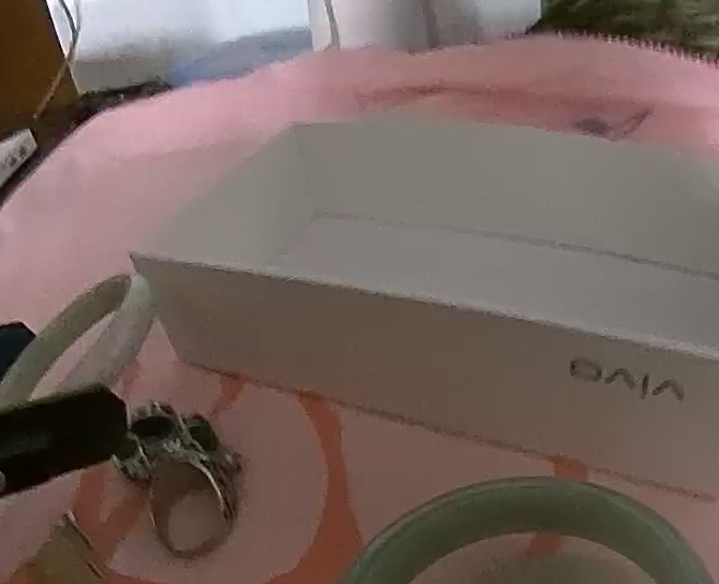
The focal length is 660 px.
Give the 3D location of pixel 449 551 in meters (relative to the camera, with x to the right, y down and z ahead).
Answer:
(0.016, 0.049, 0.118)

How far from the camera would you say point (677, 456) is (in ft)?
0.45

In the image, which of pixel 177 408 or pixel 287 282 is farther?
pixel 177 408

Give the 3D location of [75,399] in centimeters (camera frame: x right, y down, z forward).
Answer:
(-6.6, 2.1, 14.1)

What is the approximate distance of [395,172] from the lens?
252mm

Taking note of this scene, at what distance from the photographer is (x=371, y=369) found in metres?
0.18

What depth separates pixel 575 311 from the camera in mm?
204

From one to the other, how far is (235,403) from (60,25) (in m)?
0.62

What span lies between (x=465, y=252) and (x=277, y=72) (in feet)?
0.70

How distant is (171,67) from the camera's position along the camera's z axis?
1.964 ft

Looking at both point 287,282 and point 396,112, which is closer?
point 287,282

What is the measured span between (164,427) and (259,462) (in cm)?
3.5

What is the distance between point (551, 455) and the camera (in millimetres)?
161

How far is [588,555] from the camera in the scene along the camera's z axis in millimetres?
137

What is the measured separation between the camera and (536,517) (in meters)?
0.12

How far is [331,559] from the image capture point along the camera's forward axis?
0.15m

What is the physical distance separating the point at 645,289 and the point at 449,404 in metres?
0.09

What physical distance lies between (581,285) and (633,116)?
0.437 feet

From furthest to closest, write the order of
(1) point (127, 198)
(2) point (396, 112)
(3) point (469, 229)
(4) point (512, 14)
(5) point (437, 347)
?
1. (4) point (512, 14)
2. (1) point (127, 198)
3. (2) point (396, 112)
4. (3) point (469, 229)
5. (5) point (437, 347)

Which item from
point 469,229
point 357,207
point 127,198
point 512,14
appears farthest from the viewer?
point 512,14

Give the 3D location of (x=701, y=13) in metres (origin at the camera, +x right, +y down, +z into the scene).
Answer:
(0.153, -0.145, 0.271)

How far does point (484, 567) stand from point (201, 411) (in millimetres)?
110

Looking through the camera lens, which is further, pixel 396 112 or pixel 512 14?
pixel 512 14
